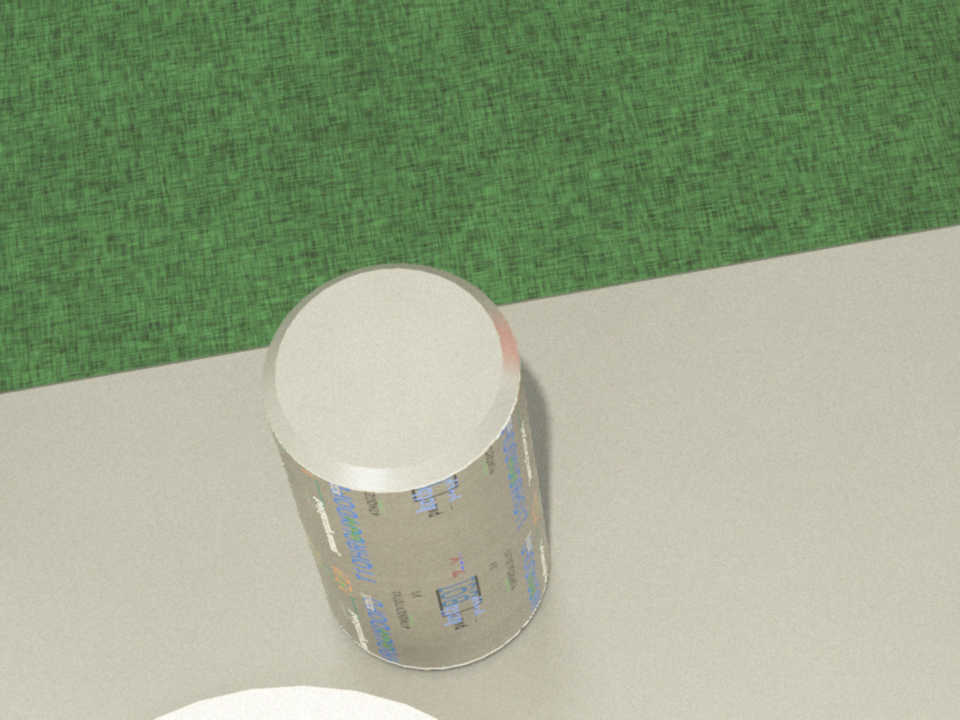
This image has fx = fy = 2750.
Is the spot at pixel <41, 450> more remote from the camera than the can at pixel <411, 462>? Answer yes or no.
Yes
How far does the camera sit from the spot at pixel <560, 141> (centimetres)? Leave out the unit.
166.3
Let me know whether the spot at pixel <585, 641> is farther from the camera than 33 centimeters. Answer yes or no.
Yes
